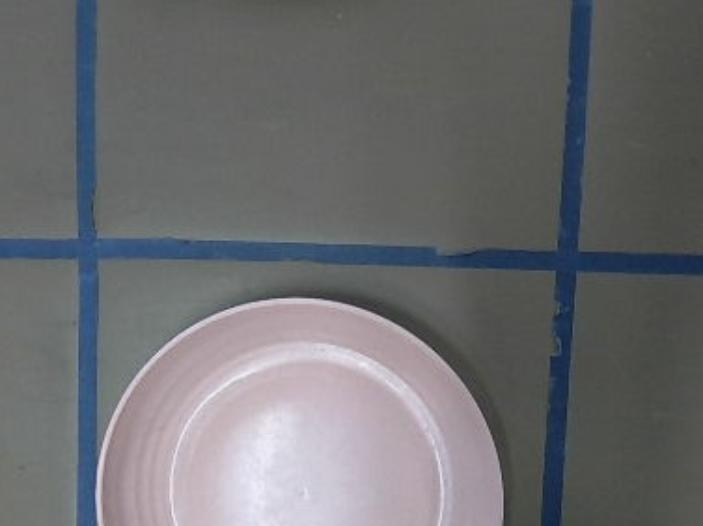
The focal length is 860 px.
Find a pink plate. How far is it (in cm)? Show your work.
Pixel: (301, 482)
Opposite edges: (97, 499), (502, 499)
Size in the image = 502 − 97 = 405 px
Physical size ≈ 20.7 cm
Depth = focal length × physical size / size in the image = 860 × 20.7 / 405 = 44.0 cm
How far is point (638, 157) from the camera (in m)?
0.423
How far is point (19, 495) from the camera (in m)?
0.466
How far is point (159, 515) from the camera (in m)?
0.452
